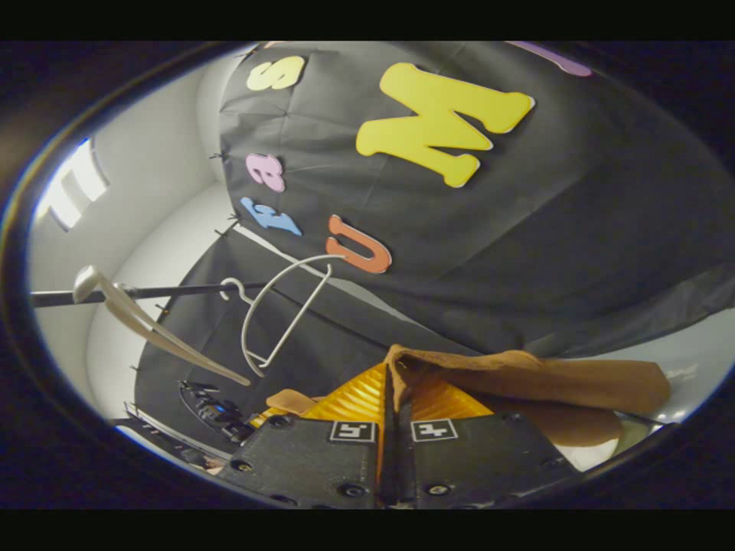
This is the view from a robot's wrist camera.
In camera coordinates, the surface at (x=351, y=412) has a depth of 0.084 metres.
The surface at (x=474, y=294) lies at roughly 0.716 metres from the camera.
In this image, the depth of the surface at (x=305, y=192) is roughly 0.696 metres.
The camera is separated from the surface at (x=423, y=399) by 0.092 metres.
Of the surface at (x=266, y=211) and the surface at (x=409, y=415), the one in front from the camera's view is the surface at (x=409, y=415).
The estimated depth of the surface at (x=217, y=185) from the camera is 1.334 metres.
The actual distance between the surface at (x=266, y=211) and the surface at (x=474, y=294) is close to 0.858 metres.
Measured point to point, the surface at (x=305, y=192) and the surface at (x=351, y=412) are 0.747 metres apart.
